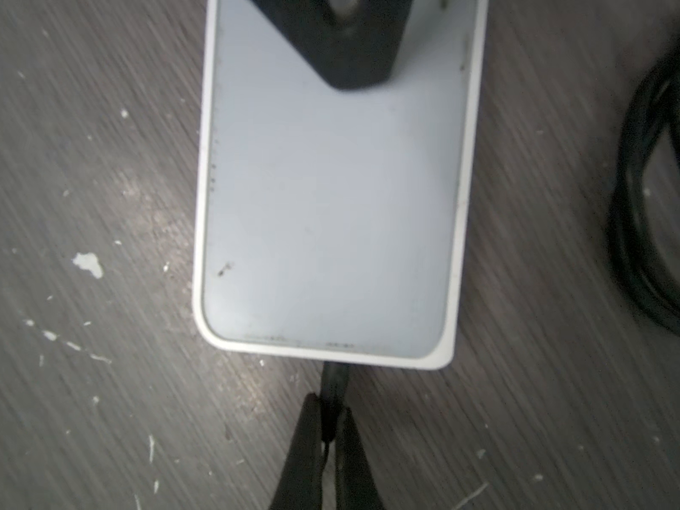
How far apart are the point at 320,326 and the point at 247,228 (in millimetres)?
33

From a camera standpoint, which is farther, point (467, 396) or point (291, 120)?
point (467, 396)

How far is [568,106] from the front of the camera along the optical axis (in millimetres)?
93

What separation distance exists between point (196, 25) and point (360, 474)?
132mm

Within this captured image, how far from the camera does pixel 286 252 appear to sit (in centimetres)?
7.9

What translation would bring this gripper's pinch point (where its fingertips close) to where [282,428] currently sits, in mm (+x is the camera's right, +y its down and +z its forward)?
(-19, 6, 6)

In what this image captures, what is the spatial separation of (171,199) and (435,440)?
0.120 meters

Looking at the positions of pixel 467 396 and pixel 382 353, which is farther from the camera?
pixel 467 396

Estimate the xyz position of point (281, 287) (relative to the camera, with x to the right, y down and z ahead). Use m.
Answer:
(-0.016, 0.009, 0.079)

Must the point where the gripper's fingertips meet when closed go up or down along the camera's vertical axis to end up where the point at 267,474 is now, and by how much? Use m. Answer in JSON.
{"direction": "down", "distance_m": 0.022}

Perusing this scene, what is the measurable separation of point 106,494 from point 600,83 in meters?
0.216

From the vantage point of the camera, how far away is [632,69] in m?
0.092

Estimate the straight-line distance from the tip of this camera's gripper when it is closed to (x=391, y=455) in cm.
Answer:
2.5

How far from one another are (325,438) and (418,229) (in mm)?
69

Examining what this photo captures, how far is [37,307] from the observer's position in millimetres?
101

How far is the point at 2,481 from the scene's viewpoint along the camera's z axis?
105 mm

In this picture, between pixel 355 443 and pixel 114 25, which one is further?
pixel 114 25

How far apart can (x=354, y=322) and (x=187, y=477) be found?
0.086m

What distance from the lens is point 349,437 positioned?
0.076m

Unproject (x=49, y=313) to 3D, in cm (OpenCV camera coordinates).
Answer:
(-10.3, 1.9, 10.1)

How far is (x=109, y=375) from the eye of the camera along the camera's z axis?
0.333 ft

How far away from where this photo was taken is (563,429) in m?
0.098

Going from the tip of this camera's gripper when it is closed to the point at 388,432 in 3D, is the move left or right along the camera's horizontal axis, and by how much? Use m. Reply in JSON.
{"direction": "right", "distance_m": 0.018}

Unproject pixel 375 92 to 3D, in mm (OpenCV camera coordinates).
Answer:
(9, -40, 77)

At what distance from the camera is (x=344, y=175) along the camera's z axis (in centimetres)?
7.8
